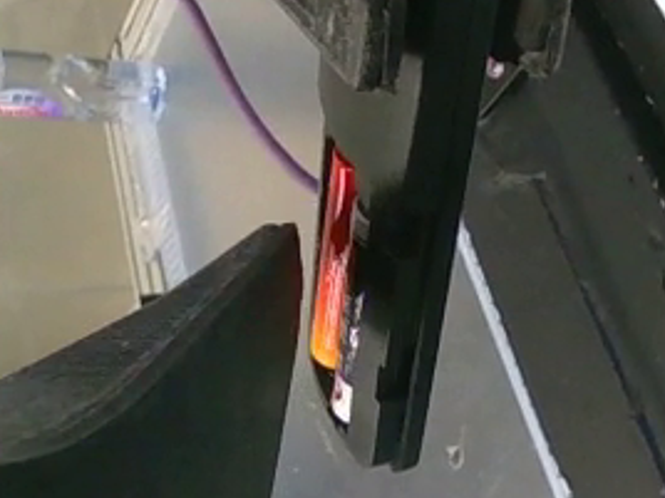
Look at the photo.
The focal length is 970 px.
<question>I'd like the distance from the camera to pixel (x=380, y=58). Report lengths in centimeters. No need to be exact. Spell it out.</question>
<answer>Eleven centimetres</answer>
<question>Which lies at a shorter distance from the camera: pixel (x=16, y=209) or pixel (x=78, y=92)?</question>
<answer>Pixel (x=78, y=92)</answer>
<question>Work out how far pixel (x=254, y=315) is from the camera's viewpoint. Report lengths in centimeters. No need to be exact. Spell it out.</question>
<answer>Twelve centimetres</answer>
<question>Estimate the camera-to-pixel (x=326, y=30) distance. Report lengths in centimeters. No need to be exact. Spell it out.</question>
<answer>Twelve centimetres</answer>
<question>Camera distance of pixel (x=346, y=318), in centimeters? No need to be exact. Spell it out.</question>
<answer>Sixteen centimetres</answer>
